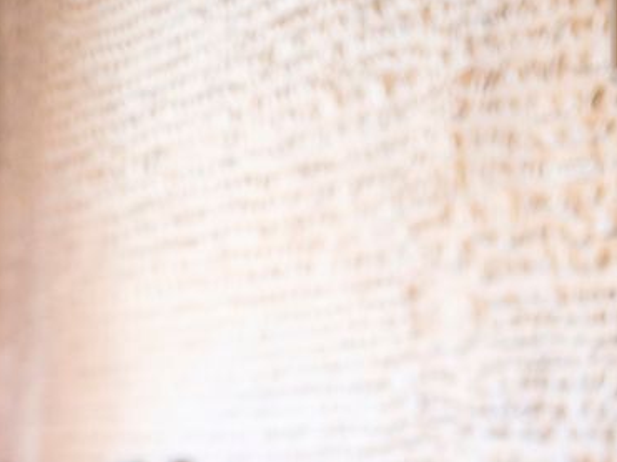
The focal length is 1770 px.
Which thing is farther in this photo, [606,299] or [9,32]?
[9,32]

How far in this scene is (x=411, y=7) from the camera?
10.2m

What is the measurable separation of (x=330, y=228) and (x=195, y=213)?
1871 millimetres

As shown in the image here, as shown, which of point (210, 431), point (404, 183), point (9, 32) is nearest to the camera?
point (404, 183)

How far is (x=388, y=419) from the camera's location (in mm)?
10139

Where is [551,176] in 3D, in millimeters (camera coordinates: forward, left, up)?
(8992, -1232, 274)

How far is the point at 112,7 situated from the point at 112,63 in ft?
1.46

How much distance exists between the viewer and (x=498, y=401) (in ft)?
30.3

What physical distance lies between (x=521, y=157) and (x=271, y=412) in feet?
9.64

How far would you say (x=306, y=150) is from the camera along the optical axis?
36.5 feet

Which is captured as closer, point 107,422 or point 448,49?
point 448,49

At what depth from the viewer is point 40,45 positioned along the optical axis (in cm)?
1499

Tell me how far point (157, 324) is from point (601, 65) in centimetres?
519

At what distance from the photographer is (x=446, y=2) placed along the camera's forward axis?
32.4ft

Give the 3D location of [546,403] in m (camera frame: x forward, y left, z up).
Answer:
(8.91, -1.20, -0.87)

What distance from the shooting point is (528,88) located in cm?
919

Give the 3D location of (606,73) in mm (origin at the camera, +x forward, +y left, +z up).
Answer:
(8645, -1450, 765)

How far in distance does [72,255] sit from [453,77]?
5.37 metres

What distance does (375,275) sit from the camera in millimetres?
10348

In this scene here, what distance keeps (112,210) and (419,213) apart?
14.2 feet

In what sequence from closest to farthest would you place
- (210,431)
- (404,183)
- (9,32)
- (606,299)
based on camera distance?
(606,299), (404,183), (210,431), (9,32)

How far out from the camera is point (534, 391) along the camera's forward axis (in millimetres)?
8981

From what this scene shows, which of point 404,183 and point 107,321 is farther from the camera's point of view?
point 107,321
